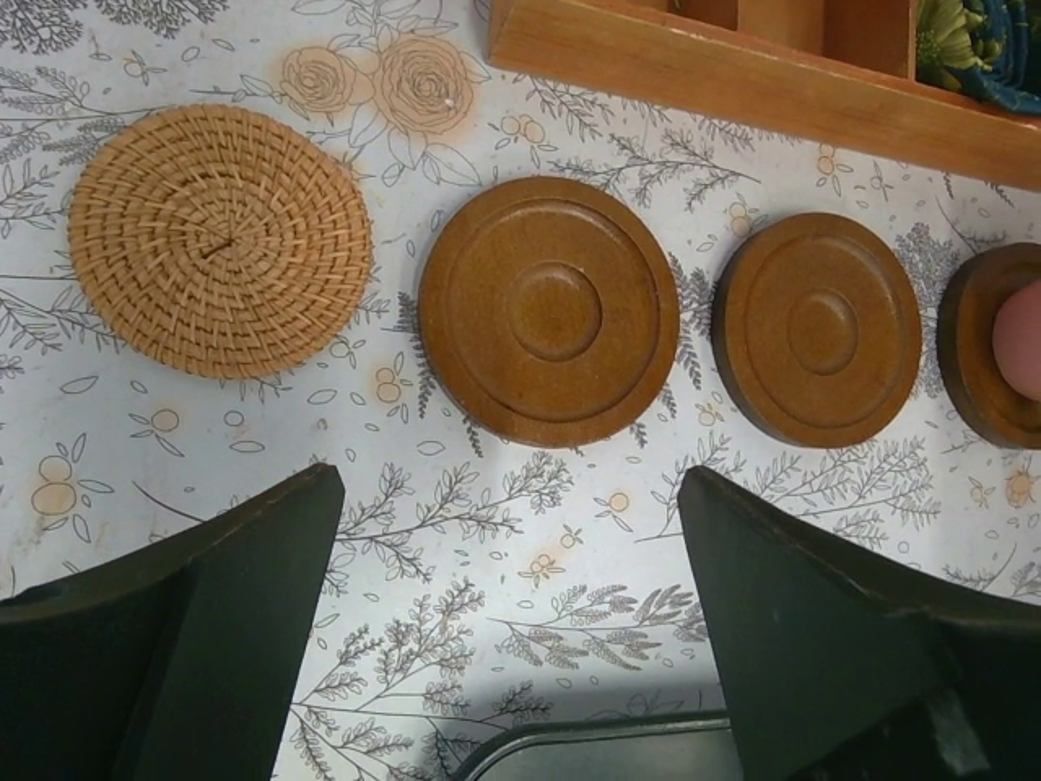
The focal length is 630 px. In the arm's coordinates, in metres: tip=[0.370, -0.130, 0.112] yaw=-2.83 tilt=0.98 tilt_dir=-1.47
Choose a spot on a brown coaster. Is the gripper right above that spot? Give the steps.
Brown coaster: at (550, 308)
Where the gripper would land: (435, 464)
Error right in the picture: about 0.046 m
Error up in the picture: about 0.063 m
Picture right, in the arm's axes = (cos(yaw), sin(yaw)) = (cos(-2.83), sin(-2.83)) = (-0.952, -0.307)
Picture up, in the arm's axes = (-sin(yaw), cos(yaw)) = (0.307, -0.952)
Move = error right * picture right + error up * picture up = 0.046 * (-0.952, -0.307) + 0.063 * (0.307, -0.952) = (-0.024, -0.074) m
Goal = tip + move = (0.370, -0.130) + (-0.024, -0.074) = (0.346, -0.204) m
Length of the move = sqrt((-0.024)^2 + (-0.074)^2) = 0.078 m
Lined up (within 0.02 m)? 0.078 >= 0.02, so no
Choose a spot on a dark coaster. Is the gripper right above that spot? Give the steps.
Dark coaster: at (1002, 415)
Where the gripper would land: (435, 464)
Error right in the picture: about 0.288 m
Error up in the picture: about 0.022 m
Picture right, in the arm's axes = (cos(yaw), sin(yaw)) = (cos(-2.83), sin(-2.83)) = (-0.952, -0.307)
Picture up, in the arm's axes = (-sin(yaw), cos(yaw)) = (0.307, -0.952)
Move = error right * picture right + error up * picture up = 0.288 * (-0.952, -0.307) + 0.022 * (0.307, -0.952) = (-0.267, -0.109) m
Goal = tip + move = (0.370, -0.130) + (-0.267, -0.109) = (0.103, -0.239) m
Length of the move = sqrt((-0.267)^2 + (-0.109)^2) = 0.288 m
Lined up (within 0.02 m)? 0.288 >= 0.02, so no
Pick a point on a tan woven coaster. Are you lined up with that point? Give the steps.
Tan woven coaster: at (222, 235)
Where the gripper would land: (435, 464)
Error right in the picture: about -0.078 m
Error up in the picture: about 0.082 m
Picture right, in the arm's axes = (cos(yaw), sin(yaw)) = (cos(-2.83), sin(-2.83)) = (-0.952, -0.307)
Picture up, in the arm's axes = (-sin(yaw), cos(yaw)) = (0.307, -0.952)
Move = error right * picture right + error up * picture up = -0.078 * (-0.952, -0.307) + 0.082 * (0.307, -0.952) = (0.099, -0.054) m
Goal = tip + move = (0.370, -0.130) + (0.099, -0.054) = (0.469, -0.184) m
Length of the move = sqrt(0.099^2 + (-0.054)^2) = 0.113 m
Lined up (within 0.02 m)? 0.113 >= 0.02, so no
